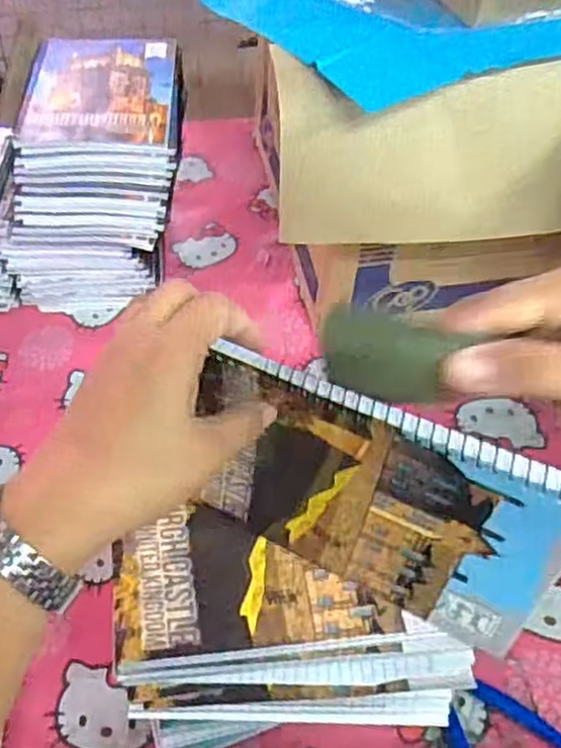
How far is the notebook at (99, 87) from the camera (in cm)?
75.0
